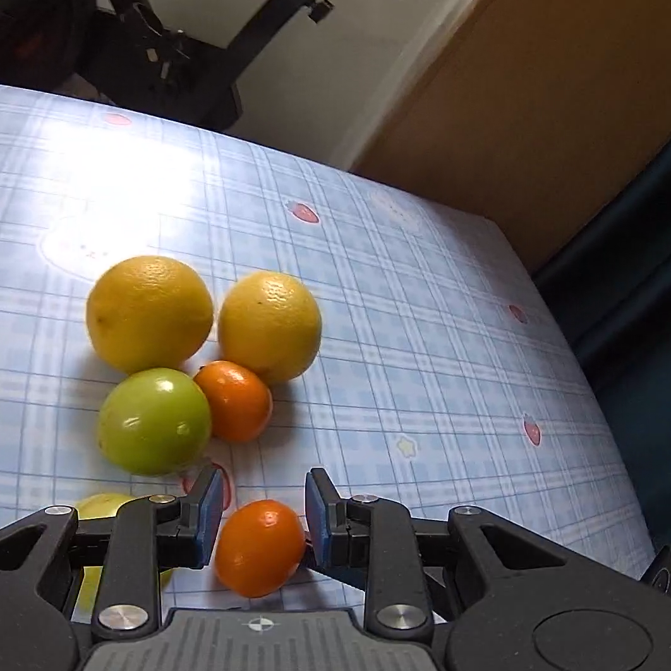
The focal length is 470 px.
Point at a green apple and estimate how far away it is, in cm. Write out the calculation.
Position in the image: (153, 427)
Endpoints: (98, 422), (210, 422)
Size in pixels = 210 - 98 = 112 px
Physical size: about 4.5 cm
Depth = focal length * physical size / size in pixels = 470 * 4.5 / 112 = 18.9 cm
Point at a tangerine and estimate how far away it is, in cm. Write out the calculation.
Position in the image: (238, 395)
Endpoints: (223, 360), (251, 440)
Size in pixels = sqrt((251 - 223)^2 + (440 - 360)^2) = 85 px
Physical size: about 4.0 cm
Depth = focal length * physical size / size in pixels = 470 * 4.0 / 85 = 22.1 cm
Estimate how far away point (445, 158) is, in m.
0.56
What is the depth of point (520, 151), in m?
0.53
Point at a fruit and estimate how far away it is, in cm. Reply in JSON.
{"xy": [150, 307], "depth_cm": 19.3}
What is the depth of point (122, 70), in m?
0.86
